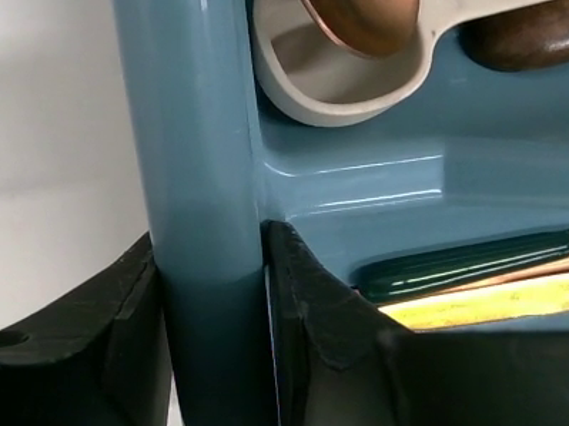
Q: At what distance from the camera does the spot at (562, 26) appear in cm?
A: about 16.7cm
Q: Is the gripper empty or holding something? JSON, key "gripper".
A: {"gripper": "holding something"}
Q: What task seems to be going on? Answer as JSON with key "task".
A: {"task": "gripping the edge of a blue tray, perhaps to move it"}
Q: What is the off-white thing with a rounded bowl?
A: a scoop or large spoon
Q: please estimate depth for the spot at (482, 267)
I need it in cm.
A: about 19.9cm
Q: Which of these two is further from the camera: the white spoon at (332, 80), the teal tray at (194, 66)?
A: the white spoon
